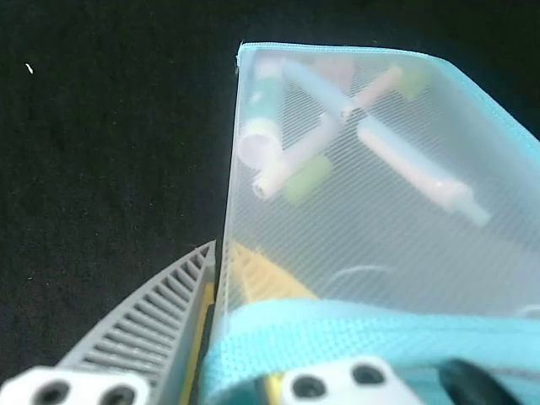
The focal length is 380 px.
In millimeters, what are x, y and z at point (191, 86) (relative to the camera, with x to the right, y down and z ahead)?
(-47, -76, 264)

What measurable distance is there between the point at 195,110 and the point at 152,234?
9.2 cm

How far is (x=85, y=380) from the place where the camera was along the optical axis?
61 mm

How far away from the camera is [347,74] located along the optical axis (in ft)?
0.74

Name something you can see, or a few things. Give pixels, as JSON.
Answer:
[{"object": "pouch", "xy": [380, 237]}]

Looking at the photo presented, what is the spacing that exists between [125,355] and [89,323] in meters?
0.24

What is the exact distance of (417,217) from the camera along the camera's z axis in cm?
19.7

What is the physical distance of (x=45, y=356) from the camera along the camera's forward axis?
11.43 inches

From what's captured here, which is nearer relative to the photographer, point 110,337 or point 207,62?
point 110,337

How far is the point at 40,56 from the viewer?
0.883 ft

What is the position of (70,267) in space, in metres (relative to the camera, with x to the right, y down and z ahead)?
(-0.139, 0.051, 0.281)

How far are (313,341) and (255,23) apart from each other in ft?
0.83

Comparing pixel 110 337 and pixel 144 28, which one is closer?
pixel 110 337

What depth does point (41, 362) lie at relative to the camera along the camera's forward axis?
29.1 centimetres

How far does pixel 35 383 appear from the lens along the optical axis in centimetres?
5.9

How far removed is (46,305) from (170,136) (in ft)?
0.52

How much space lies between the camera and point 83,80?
0.27 metres
